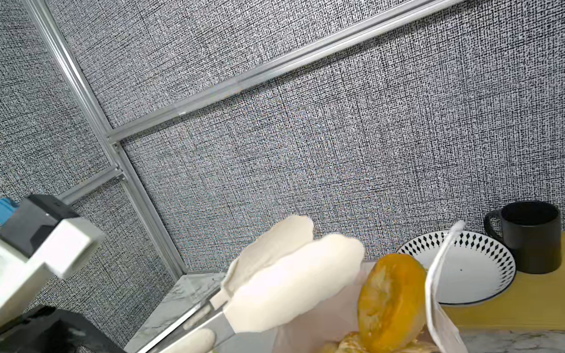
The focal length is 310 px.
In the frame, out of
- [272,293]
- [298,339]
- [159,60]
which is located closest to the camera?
[272,293]

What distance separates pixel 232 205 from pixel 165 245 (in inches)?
12.68

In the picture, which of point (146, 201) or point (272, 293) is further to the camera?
point (146, 201)

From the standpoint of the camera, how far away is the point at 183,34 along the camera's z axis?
0.730 m

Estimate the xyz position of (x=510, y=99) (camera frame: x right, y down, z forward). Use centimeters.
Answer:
(40.4, -12.5, 58.4)

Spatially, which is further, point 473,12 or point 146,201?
point 146,201

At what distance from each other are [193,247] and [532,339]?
878mm

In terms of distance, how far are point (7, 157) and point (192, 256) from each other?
1.857ft

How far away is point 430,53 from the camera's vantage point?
59.3 centimetres

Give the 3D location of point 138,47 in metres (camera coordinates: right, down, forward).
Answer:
(-0.366, -0.299, 0.784)

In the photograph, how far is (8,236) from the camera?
0.181 metres

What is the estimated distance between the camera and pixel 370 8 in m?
0.588

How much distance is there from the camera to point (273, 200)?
0.841m

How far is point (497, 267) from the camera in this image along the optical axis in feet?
1.947

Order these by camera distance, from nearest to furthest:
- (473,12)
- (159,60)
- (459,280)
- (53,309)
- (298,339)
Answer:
(53,309)
(298,339)
(473,12)
(459,280)
(159,60)

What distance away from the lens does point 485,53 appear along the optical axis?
568 millimetres

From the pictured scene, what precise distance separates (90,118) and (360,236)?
82.8cm

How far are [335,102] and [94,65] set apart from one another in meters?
0.668

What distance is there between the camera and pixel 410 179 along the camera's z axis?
0.702 m

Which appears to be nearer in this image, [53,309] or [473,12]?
[53,309]

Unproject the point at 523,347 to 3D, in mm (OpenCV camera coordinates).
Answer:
(364, 244, 471)

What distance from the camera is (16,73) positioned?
755 mm

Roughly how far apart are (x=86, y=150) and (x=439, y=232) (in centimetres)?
95.5
